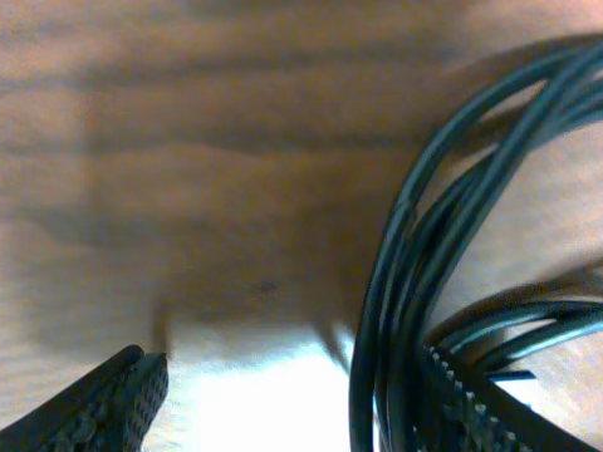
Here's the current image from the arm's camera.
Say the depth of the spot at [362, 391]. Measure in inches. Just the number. 3.8
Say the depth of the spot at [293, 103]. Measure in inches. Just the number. 3.4
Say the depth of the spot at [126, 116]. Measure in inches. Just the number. 3.4
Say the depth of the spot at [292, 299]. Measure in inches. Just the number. 3.8
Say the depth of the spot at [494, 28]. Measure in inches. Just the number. 3.3
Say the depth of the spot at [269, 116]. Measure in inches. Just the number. 3.4
